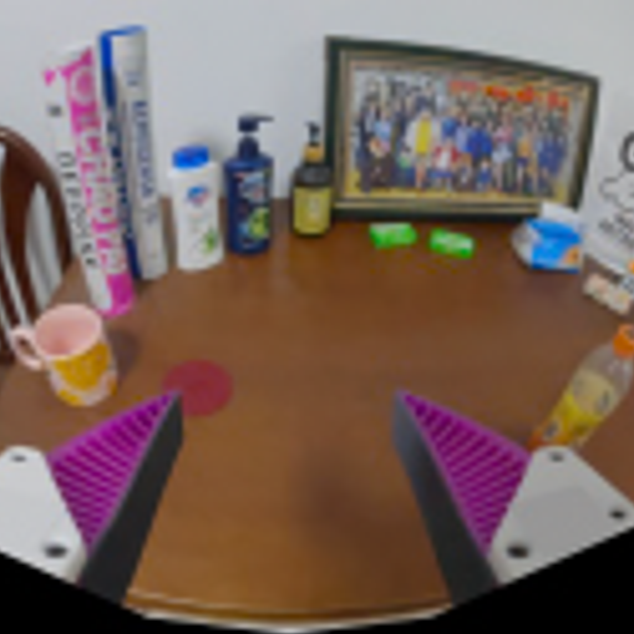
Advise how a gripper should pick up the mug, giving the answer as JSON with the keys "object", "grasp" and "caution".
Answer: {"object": "mug", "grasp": "close the fingers around the body or on the handle, keeping the mug upright", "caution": "grip gently and avoid tilting it in case there is liquid inside"}
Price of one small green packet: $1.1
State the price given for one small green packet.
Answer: $1.1
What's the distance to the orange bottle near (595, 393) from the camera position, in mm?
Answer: About 373 millimeters from the camera.
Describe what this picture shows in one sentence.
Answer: A gripper with purple ridged fingers reaches over a brown wooden table holding a mug, several bottles, two long boxes, small green packets and a framed group photo.
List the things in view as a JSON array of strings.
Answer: ["pink and white long box", "blue and white long box", "white bottle with blue cap", "dark blue pump bottle", "dark pump bottle with yellow label", "framed group photo", "two small green packets", "blue and white packet", "clear bottle with orange cap", "pink and yellow mug", "red round patch", "wooden table", "wooden chair", "gripper fingers"]
